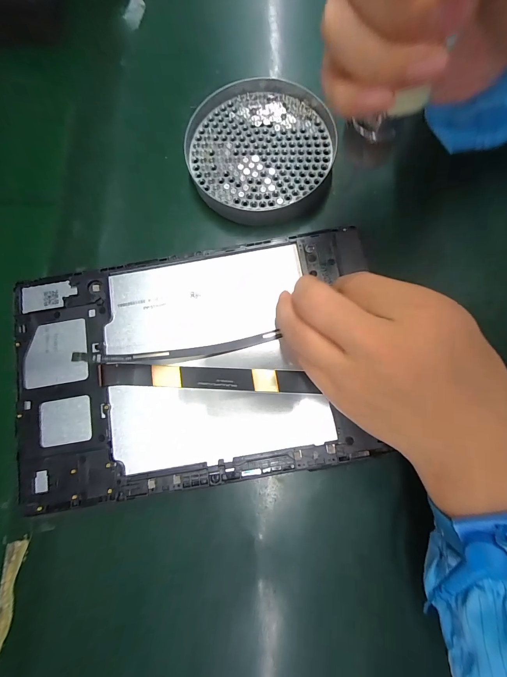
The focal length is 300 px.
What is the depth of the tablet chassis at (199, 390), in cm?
19.4
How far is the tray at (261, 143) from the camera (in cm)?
24.0
